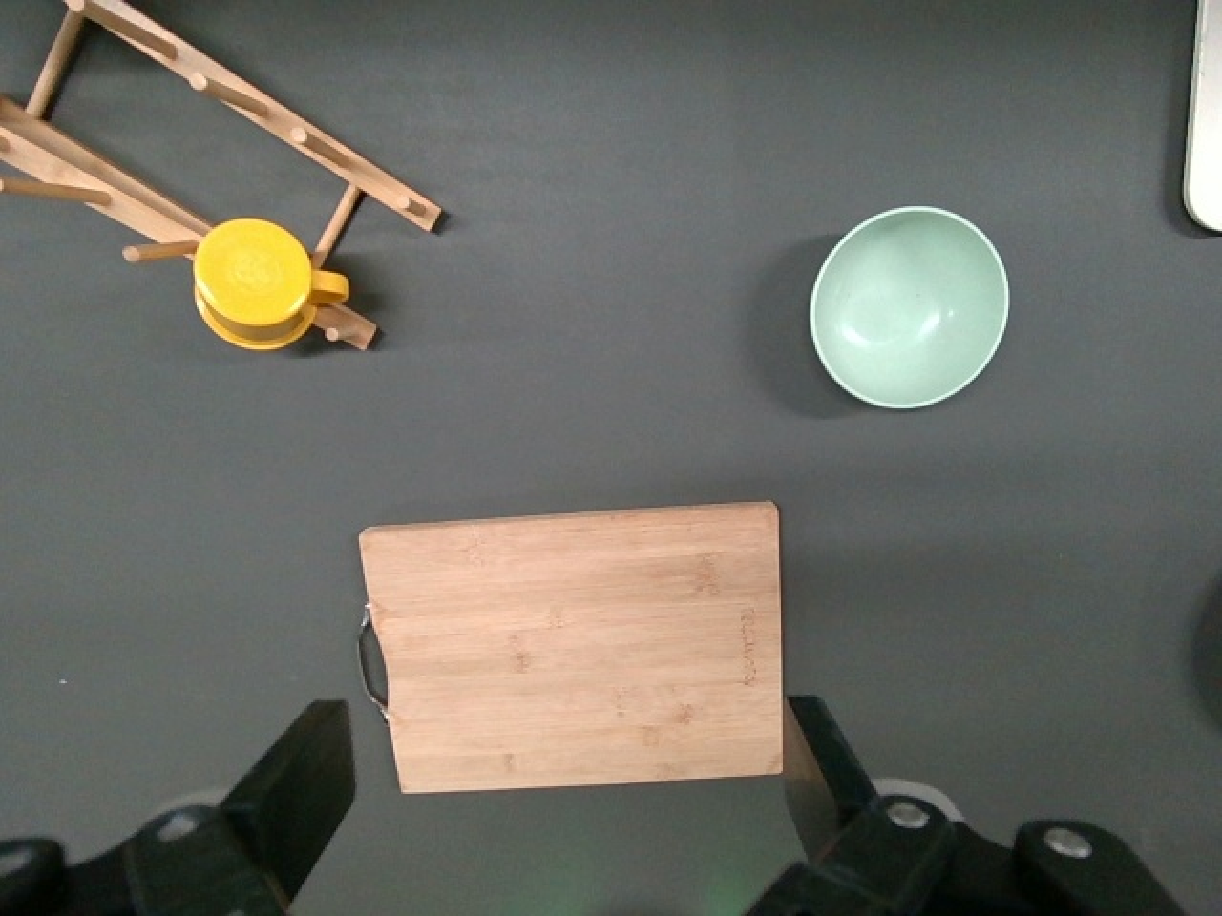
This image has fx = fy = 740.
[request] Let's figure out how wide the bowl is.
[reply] 13.0 centimetres
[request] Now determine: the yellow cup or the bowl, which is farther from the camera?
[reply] the bowl
